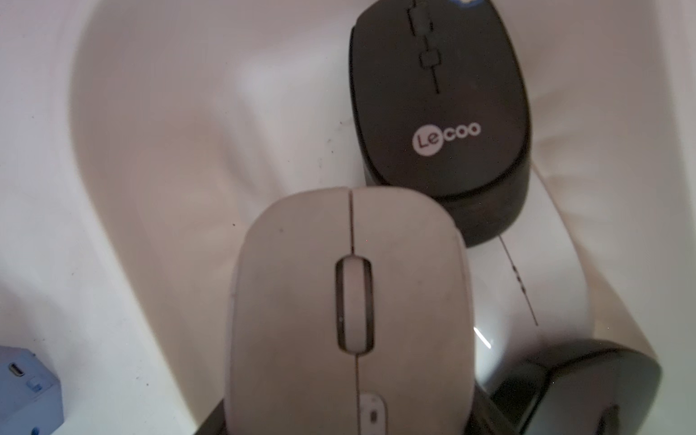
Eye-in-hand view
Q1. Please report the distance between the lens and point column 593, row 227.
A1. 4.5 inches

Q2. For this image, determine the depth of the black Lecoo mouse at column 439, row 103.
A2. 3.8 inches

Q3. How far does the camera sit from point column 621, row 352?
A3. 3.9 inches

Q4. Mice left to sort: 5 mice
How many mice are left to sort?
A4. 5 mice

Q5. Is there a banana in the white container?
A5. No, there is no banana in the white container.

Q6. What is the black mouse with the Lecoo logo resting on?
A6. It is resting partly on a white mouse.

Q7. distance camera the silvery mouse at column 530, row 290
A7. 4.6 inches

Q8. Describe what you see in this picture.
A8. Several computer mice are gathered in a white container, some overlapping others. One pale mouse is close to the camera, and a black one with a logo is behind it. Part of a small blue object shows at the left edge.

